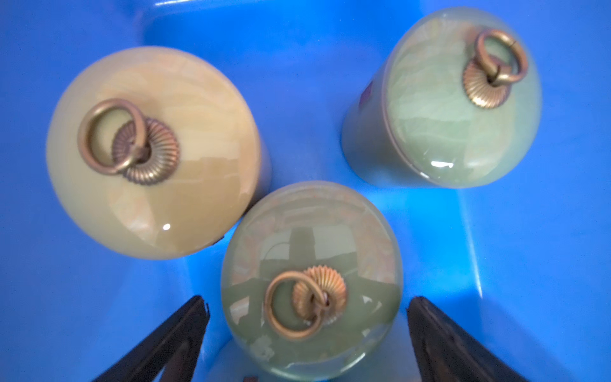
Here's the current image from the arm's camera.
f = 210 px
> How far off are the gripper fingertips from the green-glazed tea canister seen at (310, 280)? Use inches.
0.9
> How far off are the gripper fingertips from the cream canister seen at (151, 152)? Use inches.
3.4
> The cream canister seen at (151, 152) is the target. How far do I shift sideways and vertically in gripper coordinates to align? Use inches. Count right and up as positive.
-2.2, 2.5
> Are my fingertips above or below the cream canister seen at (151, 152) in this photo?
below
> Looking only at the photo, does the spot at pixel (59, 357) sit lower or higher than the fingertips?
lower
